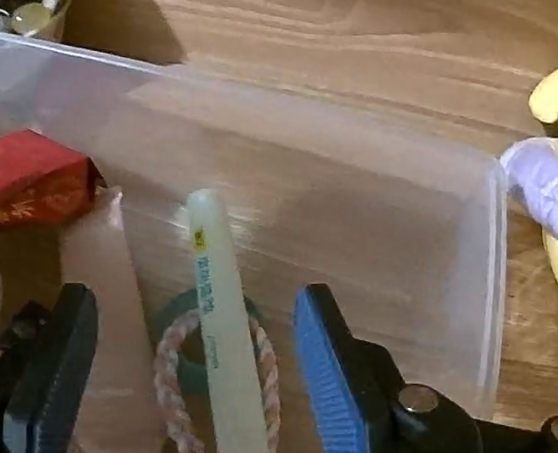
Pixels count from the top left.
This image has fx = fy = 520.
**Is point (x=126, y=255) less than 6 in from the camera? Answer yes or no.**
no

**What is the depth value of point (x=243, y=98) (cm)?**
roughly 18.9 cm

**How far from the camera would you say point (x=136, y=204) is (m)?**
roughly 0.245 m

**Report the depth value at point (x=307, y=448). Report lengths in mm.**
roughly 184 mm

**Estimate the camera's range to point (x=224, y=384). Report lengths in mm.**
roughly 158 mm

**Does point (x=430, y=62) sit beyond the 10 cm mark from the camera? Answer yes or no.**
yes

